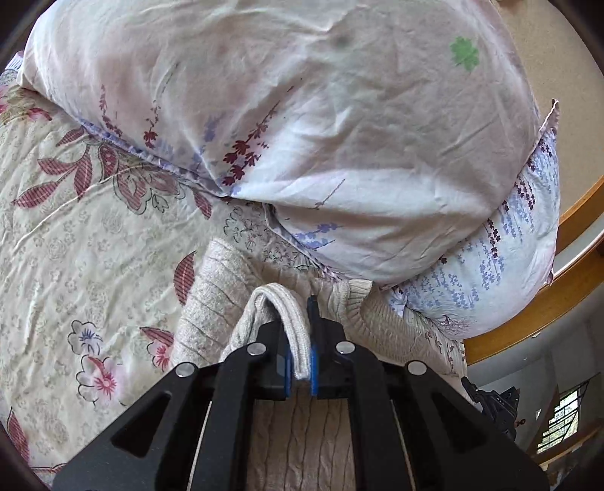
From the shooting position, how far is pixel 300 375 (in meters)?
0.079

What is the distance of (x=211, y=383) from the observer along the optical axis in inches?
2.63

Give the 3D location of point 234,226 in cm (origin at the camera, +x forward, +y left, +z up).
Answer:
(16.8, 5.0, 1.5)

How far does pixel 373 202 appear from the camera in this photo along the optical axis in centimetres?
13.9

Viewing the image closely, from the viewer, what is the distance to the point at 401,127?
0.361ft

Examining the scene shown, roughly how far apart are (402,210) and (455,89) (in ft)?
0.295

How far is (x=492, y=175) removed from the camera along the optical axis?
13.8 cm

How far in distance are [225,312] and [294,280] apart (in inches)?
3.10

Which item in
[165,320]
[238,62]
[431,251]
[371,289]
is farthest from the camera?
[371,289]

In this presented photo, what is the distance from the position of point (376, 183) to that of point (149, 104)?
0.469 ft

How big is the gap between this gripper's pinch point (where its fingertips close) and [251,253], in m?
0.062

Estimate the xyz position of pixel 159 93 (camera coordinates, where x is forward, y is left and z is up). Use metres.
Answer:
(0.084, 0.074, 0.080)

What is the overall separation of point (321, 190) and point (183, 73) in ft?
0.339

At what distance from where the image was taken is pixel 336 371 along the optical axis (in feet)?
0.237

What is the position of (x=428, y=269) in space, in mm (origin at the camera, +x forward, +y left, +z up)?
(275, -171, -31)

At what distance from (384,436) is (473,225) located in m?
0.222

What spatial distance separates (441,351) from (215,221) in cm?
47.1

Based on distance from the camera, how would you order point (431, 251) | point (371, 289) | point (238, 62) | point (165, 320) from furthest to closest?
point (371, 289), point (431, 251), point (165, 320), point (238, 62)

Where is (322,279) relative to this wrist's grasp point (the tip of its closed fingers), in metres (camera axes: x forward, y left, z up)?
(0.076, -0.020, 0.005)

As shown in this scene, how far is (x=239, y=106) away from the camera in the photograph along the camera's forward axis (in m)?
0.100

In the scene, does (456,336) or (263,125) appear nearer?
(263,125)

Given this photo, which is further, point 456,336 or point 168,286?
point 456,336

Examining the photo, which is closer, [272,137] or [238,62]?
[238,62]

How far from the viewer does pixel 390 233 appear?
0.536 feet

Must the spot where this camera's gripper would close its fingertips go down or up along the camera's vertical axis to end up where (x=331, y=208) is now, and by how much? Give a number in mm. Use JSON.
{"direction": "up", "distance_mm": 59}

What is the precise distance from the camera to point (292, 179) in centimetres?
13.3

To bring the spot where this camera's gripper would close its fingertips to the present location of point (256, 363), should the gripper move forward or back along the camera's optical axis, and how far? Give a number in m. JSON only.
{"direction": "back", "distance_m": 0.057}
